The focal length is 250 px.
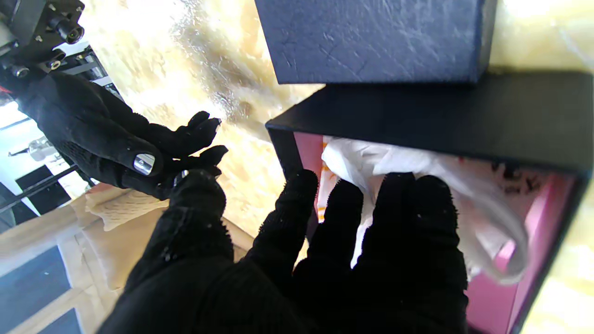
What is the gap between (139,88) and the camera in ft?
1.728

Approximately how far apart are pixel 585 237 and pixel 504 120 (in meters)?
0.109

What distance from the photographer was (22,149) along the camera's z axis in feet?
10.931

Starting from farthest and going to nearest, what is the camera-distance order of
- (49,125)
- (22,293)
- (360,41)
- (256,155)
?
(22,293) → (256,155) → (49,125) → (360,41)

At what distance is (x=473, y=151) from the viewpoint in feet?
0.274

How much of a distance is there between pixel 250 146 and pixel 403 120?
0.252 m

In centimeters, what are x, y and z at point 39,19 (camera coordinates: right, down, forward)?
(-18.4, -10.9, 17.8)

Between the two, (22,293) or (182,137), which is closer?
(182,137)

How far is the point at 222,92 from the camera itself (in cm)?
31.0

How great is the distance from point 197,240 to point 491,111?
117 millimetres

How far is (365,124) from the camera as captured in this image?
0.379 ft

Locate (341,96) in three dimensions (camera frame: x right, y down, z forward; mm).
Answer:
(28, -44, 150)

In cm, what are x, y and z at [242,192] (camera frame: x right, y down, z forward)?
(-9.2, 3.8, 45.3)

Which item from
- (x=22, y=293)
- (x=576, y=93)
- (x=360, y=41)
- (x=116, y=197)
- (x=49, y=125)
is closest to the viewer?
(x=576, y=93)

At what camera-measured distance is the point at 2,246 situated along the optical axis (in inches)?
25.85

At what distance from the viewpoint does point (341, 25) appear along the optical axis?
0.136 metres

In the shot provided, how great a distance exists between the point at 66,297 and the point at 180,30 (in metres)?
0.550

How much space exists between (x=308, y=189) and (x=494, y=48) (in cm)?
11.2

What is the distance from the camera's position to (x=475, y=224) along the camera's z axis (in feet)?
0.373

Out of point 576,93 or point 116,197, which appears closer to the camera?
point 576,93

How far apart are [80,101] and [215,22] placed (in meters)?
0.138

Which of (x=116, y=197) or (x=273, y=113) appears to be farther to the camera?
(x=116, y=197)

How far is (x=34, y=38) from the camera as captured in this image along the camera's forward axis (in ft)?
0.615
